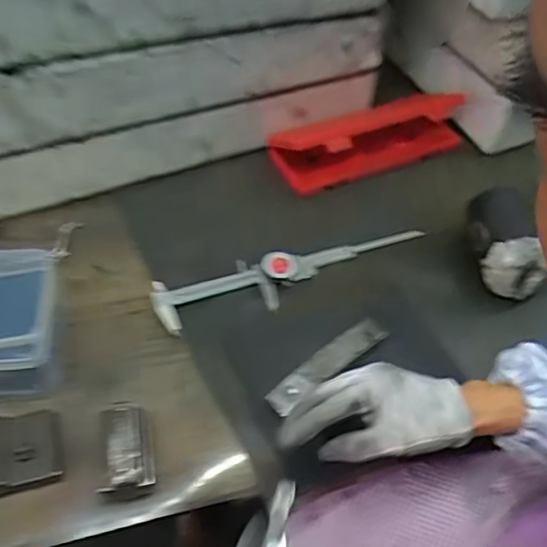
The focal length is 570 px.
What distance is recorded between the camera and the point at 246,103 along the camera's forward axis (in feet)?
2.353

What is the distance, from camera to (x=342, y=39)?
702 mm

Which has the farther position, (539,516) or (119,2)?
(119,2)

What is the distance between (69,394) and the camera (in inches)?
21.25

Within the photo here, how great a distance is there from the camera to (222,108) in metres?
0.707

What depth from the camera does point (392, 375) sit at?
0.442m

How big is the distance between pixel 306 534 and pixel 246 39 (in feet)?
1.777

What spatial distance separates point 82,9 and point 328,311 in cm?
39.9

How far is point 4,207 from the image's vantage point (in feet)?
2.204

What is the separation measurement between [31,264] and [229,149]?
1.078 ft

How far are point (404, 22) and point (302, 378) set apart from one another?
1.609 feet

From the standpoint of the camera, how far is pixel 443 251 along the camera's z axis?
691mm

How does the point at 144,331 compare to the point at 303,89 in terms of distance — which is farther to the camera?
the point at 303,89

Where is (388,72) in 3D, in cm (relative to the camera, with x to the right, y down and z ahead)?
(16.3, -28.4, 79.8)

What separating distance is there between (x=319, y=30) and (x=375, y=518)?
54.5 centimetres

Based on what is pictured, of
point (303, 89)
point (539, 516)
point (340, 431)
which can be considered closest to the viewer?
point (340, 431)

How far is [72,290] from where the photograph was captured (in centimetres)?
61.9

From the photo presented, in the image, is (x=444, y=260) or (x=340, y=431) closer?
(x=340, y=431)

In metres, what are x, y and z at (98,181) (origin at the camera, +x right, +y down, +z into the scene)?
(-0.218, -0.115, 0.706)

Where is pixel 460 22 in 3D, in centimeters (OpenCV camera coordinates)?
(25.2, -33.9, 76.4)

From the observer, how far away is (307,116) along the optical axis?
785 millimetres

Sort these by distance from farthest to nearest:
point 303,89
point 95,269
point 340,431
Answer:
point 303,89 > point 95,269 > point 340,431

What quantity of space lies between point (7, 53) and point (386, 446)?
0.507 m
